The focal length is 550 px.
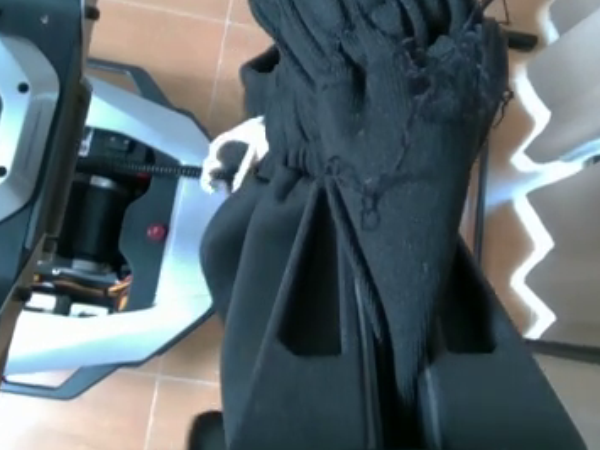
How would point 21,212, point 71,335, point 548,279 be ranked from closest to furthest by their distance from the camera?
1. point 21,212
2. point 71,335
3. point 548,279

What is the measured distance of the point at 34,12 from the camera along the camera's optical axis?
41.2cm

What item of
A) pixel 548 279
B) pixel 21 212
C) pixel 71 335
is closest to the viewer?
pixel 21 212

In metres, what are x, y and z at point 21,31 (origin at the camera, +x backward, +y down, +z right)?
(-0.410, -0.146, -0.209)

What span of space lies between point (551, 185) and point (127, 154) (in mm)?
916

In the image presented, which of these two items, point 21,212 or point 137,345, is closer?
point 21,212

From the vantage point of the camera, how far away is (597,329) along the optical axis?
105.4 centimetres

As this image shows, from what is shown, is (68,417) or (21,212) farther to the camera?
(68,417)

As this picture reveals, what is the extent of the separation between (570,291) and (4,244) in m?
1.072

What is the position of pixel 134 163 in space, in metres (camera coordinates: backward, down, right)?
(-1.015, -0.114, -0.306)

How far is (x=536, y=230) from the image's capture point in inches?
51.37

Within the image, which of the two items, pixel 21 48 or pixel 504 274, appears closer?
pixel 21 48

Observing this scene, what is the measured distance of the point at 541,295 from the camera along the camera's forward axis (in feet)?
4.080

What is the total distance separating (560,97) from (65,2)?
1.198 metres

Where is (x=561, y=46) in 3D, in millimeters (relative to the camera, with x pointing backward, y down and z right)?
(-1228, -421, 619)

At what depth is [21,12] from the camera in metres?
0.410

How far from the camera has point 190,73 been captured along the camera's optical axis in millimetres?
1281

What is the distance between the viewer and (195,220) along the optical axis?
99.0cm

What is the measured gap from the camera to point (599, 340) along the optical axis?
1.021 meters

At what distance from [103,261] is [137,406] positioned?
0.375 meters

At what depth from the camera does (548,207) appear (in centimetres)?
123.4

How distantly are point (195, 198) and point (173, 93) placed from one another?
15.37 inches

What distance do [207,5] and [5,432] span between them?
1.056 meters
